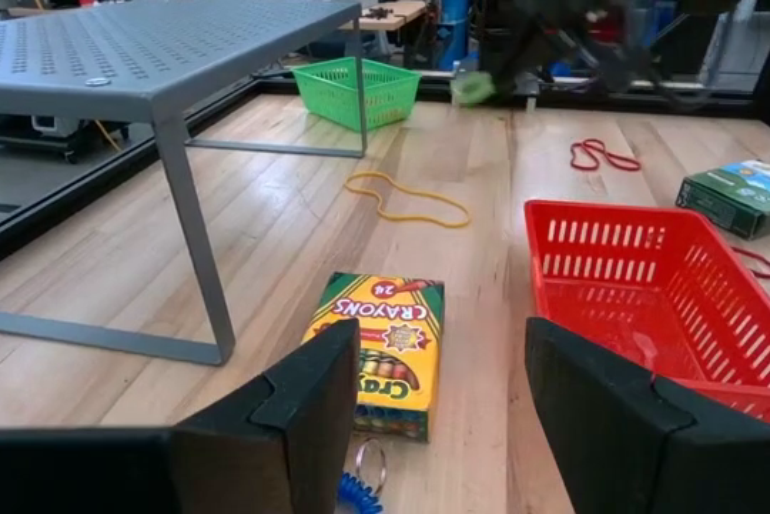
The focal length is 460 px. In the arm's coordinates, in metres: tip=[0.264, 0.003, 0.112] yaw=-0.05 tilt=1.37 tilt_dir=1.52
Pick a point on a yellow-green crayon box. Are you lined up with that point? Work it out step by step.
Yellow-green crayon box: pixel (388, 343)
Where the gripper would land, going straight down: below the image
Gap right in the image: about -0.019 m
Gap up in the image: about 0.105 m
Image right, in the arm's axes = (cos(yaw), sin(yaw)) = (cos(-0.05), sin(-0.05)) = (0.999, -0.050)
Image up, in the arm's axes = (-sin(yaw), cos(yaw)) = (0.050, 0.999)
Move = gap right * image right + gap up * image up = -0.019 * (0.999, -0.050) + 0.105 * (0.050, 0.999) = (-0.014, 0.106) m
New position = tip + move = (0.264, 0.003) + (-0.014, 0.106) = (0.250, 0.109) m
Length of the move = sqrt((-0.014)^2 + 0.106^2) = 0.107 m
Lined up (within 0.02 m)? 0.107 >= 0.02, so no
